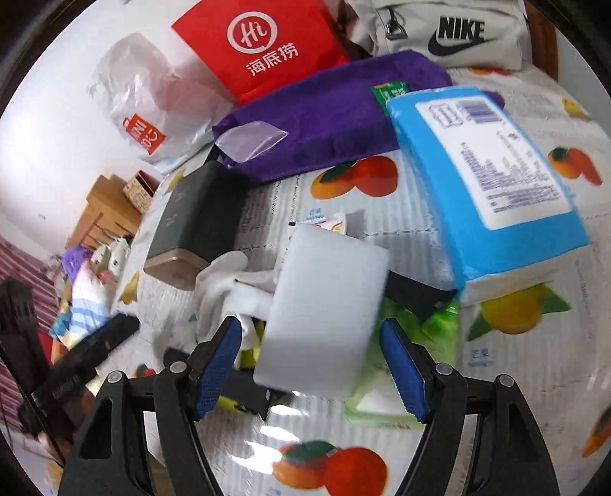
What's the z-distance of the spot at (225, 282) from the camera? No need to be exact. 142 mm
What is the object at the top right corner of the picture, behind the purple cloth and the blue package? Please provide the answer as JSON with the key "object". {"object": "white Nike bag"}
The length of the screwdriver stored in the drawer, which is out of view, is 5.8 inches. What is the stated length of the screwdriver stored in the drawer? 5.8 inches
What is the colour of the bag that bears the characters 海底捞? Red
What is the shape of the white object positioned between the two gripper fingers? It is a rectangular block with rounded edges.
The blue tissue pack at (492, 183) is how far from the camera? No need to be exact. 88 mm
